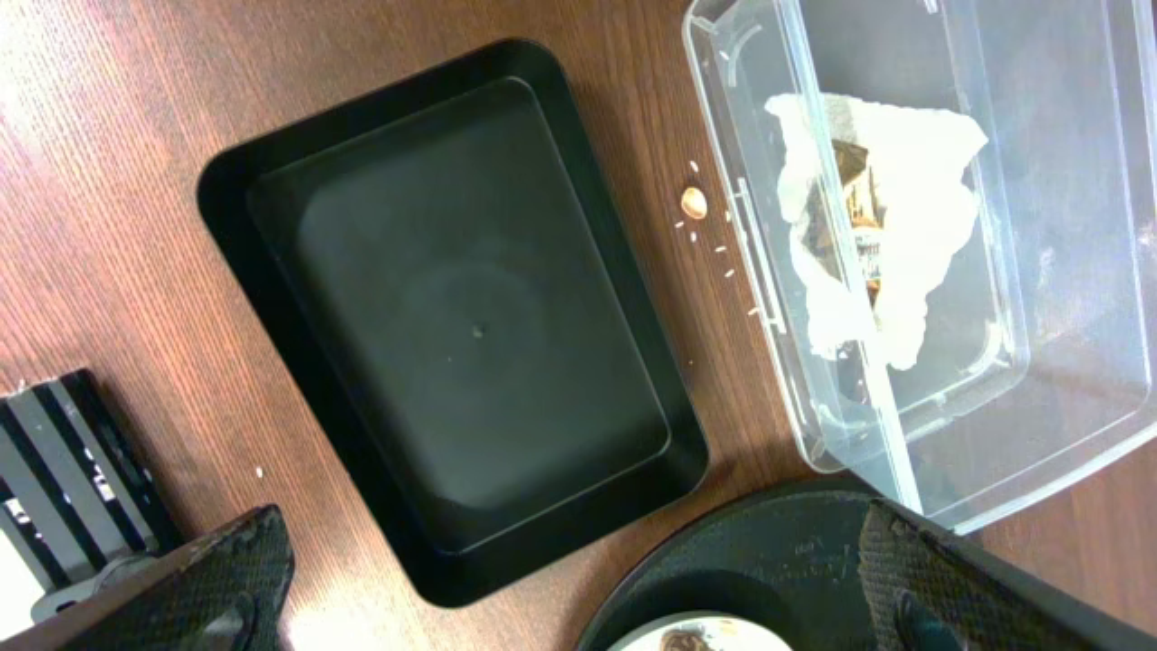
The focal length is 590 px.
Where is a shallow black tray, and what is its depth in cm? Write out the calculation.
Position in the image: (411, 217)
Endpoints: (363, 96), (549, 561)
Size in pixels = √((549 - 363)² + (561 - 96)²) = 501 px
Physical size ≈ 28.2 cm
Distance = focal length · physical size / size in pixels = 590 · 28.2 / 501 = 33.2 cm
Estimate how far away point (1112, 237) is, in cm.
33.6
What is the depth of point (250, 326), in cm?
31.9
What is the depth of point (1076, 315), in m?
0.376
